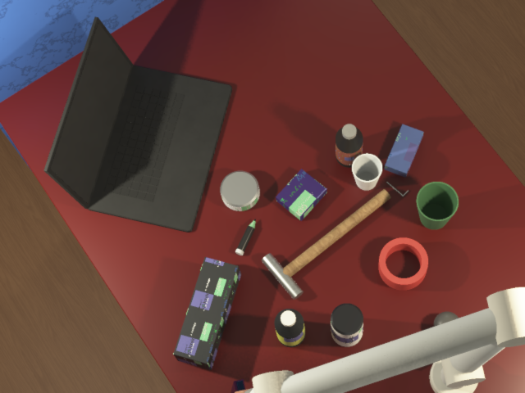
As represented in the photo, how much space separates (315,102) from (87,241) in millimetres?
597

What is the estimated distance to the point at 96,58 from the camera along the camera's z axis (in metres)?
2.47

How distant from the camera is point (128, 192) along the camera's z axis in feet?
8.33

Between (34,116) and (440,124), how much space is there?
920mm

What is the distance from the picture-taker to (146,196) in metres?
2.54

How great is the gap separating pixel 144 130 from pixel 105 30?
0.24 metres

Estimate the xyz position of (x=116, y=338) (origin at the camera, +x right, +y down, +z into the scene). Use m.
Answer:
(-0.432, 0.422, 3.408)

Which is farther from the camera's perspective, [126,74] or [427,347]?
[126,74]

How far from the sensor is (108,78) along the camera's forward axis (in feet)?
8.32

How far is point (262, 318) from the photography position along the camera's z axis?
244.0 centimetres

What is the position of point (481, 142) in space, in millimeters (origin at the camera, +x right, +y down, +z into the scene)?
(485, -119, 2537)

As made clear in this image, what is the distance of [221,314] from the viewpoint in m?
2.38

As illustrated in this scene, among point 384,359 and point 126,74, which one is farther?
point 126,74

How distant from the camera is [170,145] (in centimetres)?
257.2

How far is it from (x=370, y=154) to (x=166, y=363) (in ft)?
2.04

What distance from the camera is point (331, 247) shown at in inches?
97.68

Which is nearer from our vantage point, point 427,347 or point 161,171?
point 427,347
